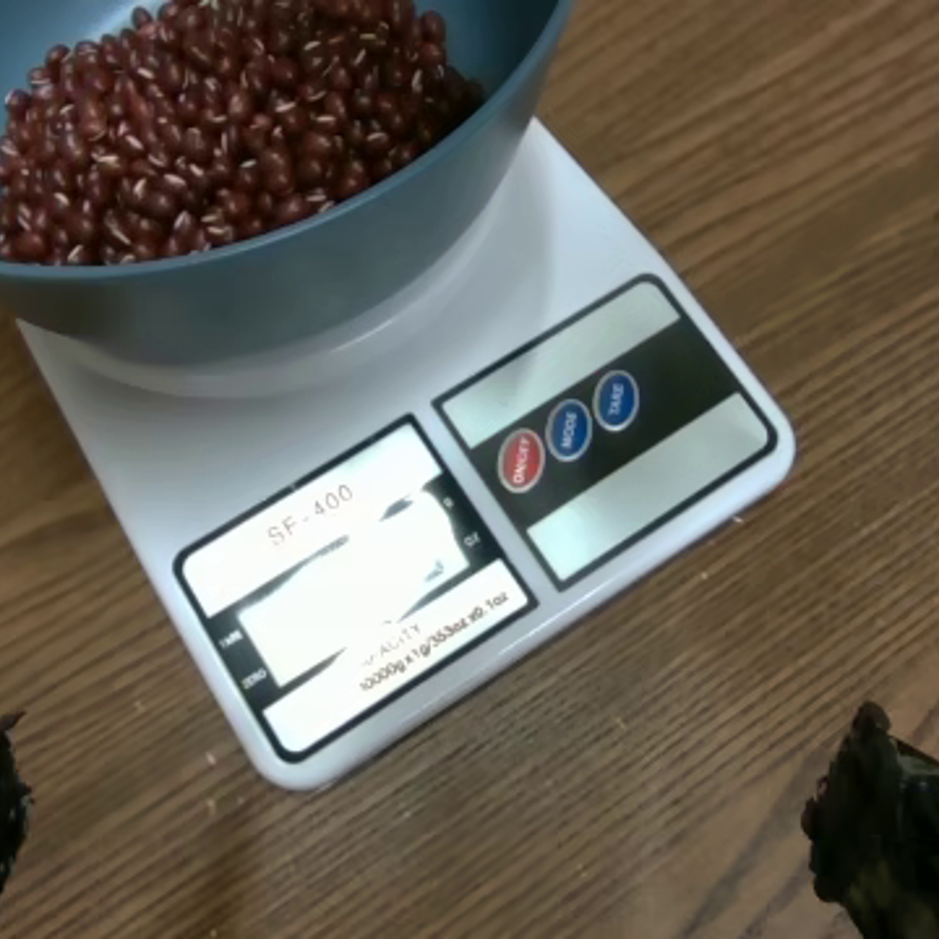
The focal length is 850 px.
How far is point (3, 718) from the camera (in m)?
0.209
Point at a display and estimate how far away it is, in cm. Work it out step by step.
Pixel: (348, 585)
Edges: (227, 666), (471, 506)
Size in the image = sqrt((471 - 227)^2 + (666 - 506)^2) = 292 px
Physical size: about 6.8 cm
Depth = focal length * physical size / size in the image = 850 * 6.8 / 292 = 19.8 cm
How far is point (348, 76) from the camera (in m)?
0.199
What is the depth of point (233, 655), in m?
0.194
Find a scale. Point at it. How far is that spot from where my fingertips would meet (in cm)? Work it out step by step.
Where the fingertips would meet: at (427, 772), depth: about 9.5 cm
Scale: at (395, 491), depth: about 20.4 cm
Forward = object depth - fingertip depth = 20.4 - 9.5 = 10.9 cm
Right of the fingertips: about -0.9 cm
Down from the fingertips: about -2.9 cm
Distance = sqrt(forward^2 + right^2 + down^2) = sqrt(10.9^2 + (-0.9)^2 + (-2.9)^2) = 11.3 cm
